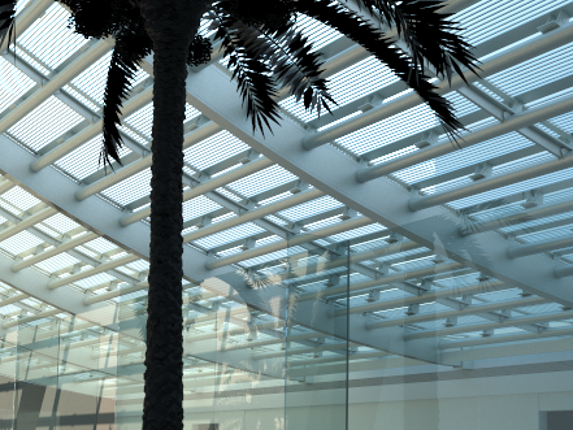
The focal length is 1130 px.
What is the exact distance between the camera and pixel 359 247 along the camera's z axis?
8036 mm

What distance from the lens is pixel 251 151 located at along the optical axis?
17.1 metres

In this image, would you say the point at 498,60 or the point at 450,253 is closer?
the point at 450,253

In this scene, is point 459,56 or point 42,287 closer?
point 459,56

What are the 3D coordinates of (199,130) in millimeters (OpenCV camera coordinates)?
(-1252, -1192, 16315)

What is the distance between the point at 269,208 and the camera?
1789cm

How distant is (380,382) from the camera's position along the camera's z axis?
7614 mm

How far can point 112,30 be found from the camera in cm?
880

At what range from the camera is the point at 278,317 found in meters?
8.82

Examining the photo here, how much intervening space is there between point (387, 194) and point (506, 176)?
2.00m

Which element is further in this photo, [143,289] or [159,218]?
[143,289]

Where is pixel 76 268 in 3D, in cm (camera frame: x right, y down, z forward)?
(-468, 118, 2493)

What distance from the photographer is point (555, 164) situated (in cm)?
1410

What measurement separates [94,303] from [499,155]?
13.5 meters

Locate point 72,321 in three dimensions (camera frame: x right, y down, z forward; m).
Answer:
(-2.40, 1.19, 12.51)

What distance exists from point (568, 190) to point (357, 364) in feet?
6.93

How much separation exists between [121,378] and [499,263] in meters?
4.41

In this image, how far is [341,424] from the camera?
784 centimetres

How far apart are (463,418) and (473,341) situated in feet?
1.56

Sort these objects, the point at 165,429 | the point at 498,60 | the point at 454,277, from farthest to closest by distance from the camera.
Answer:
the point at 498,60
the point at 165,429
the point at 454,277

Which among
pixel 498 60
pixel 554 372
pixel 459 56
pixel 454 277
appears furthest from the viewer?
pixel 498 60

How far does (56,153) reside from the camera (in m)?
18.9

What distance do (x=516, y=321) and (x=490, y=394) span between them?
0.46 m
